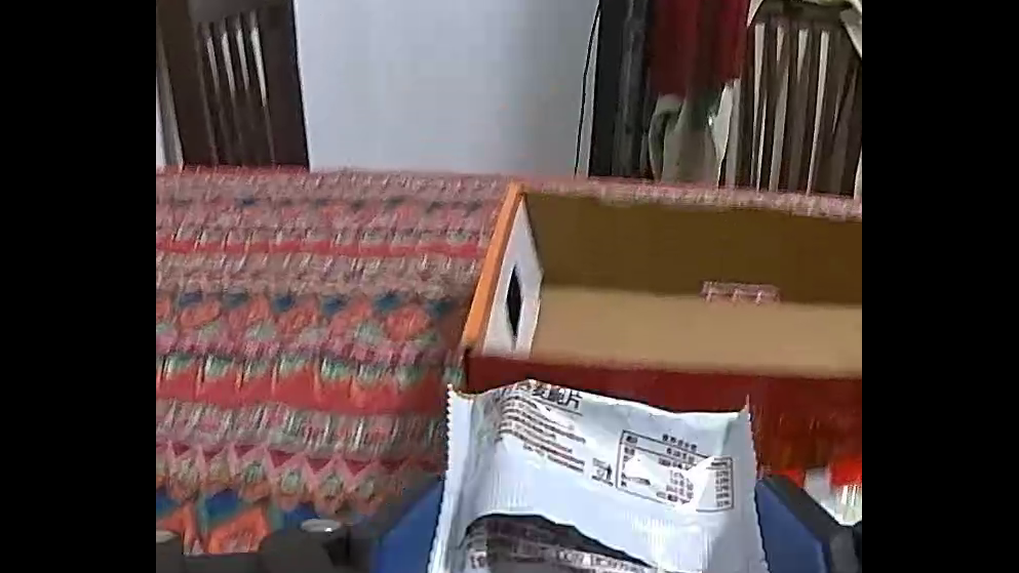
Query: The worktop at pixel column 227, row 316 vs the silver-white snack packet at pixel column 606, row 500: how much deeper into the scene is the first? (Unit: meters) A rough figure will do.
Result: By about 0.3 m.
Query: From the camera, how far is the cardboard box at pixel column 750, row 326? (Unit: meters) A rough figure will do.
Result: Looks like 0.5 m.
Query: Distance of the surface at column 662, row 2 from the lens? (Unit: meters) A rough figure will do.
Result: It's 1.6 m away.
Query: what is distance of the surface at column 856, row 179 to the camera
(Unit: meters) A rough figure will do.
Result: 1.7 m.
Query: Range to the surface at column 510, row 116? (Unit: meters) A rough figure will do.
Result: It's roughly 2.0 m from the lens.
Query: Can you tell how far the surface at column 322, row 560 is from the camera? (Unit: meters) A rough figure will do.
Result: Estimated at 0.1 m.
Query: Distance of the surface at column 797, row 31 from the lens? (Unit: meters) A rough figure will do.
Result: The surface at column 797, row 31 sits about 1.6 m away.
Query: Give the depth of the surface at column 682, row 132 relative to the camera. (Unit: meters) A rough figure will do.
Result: Roughly 1.7 m from the viewpoint.
